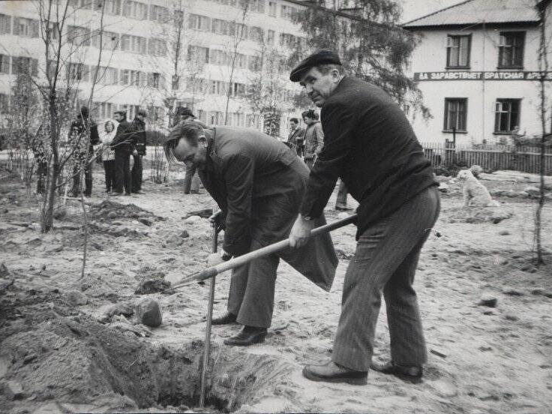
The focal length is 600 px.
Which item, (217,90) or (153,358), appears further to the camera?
(217,90)

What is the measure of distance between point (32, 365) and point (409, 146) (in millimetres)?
2441

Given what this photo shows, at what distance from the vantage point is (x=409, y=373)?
3.59 metres

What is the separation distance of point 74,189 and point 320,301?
7849 mm

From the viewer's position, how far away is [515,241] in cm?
885

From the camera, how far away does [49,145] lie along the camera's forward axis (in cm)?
1010

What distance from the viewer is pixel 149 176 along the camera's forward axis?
58.2 ft

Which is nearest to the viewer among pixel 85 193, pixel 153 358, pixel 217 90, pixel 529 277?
pixel 153 358

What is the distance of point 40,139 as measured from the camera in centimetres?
1157

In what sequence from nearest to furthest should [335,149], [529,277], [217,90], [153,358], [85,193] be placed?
1. [335,149]
2. [153,358]
3. [529,277]
4. [85,193]
5. [217,90]

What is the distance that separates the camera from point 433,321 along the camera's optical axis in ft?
16.6

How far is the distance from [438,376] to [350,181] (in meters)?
1.38

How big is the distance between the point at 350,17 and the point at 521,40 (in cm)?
840

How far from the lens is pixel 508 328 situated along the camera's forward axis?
495 cm

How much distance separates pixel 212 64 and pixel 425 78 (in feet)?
80.8

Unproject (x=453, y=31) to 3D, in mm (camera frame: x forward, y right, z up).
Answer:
(28862, 8632, 8558)

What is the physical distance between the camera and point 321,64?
3354 millimetres

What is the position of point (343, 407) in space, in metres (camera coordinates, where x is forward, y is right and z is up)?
(3.09, 0.35, -1.04)

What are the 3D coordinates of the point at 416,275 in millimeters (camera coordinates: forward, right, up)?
(6804, 1612, -787)

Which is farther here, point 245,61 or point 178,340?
point 245,61

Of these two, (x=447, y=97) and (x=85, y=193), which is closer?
(x=85, y=193)

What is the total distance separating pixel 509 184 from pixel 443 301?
14.0 metres

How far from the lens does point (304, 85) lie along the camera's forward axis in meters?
3.52
